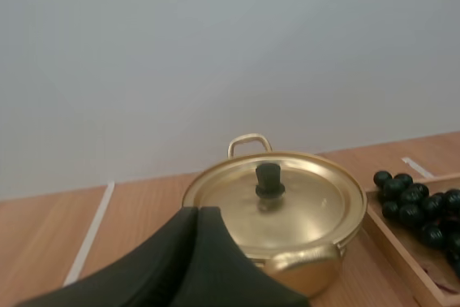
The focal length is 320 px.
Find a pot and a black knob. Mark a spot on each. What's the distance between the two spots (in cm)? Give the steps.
Pot: pixel (293, 207), depth: about 27.6 cm
Black knob: pixel (270, 188), depth: about 29.2 cm
Gap in the image plane: about 2.3 cm
Depth gap = 29.2 - 27.6 = 1.6 cm
Distance = sqrt(gap in the image plane^2 + depth gap^2) = sqrt(2.3^2 + 1.6^2) = 2.8 cm
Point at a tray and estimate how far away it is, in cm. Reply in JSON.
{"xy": [457, 304], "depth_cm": 23.3}
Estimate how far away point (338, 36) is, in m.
0.450
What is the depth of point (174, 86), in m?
0.453
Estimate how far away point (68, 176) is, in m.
0.493
